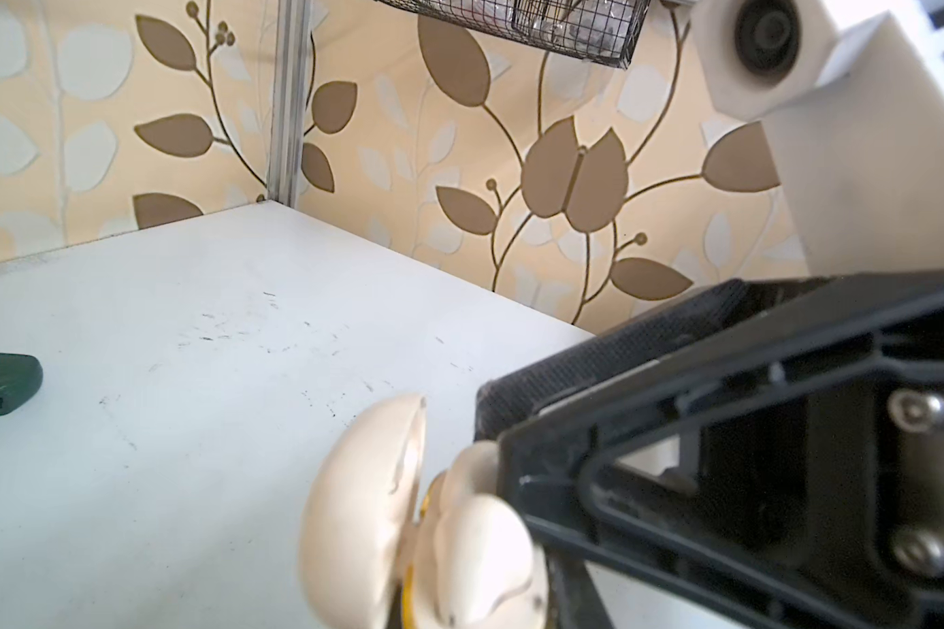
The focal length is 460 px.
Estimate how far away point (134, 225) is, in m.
0.579
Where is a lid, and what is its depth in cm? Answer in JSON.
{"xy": [357, 515], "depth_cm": 6.7}
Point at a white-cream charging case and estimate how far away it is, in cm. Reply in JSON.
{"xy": [466, 563], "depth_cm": 6.3}
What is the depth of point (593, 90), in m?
0.607
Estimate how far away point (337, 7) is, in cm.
68.5
